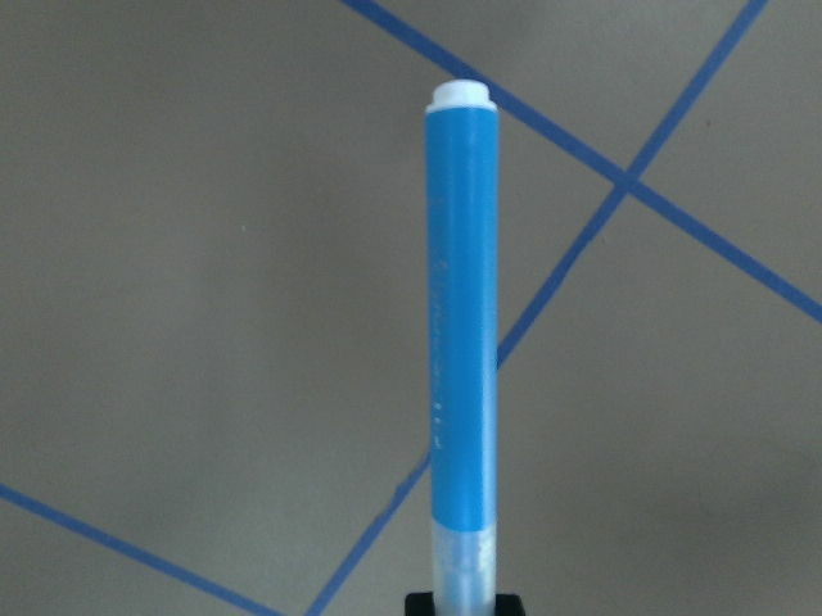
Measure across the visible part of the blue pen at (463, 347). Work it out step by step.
Physical size ≈ 1.5 cm
Endpoints: (429, 347), (495, 347)
Size in the image = 495 - 429 = 66 px
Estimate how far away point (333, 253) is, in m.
0.371
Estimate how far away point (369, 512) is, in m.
0.418
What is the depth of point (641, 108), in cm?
35.9
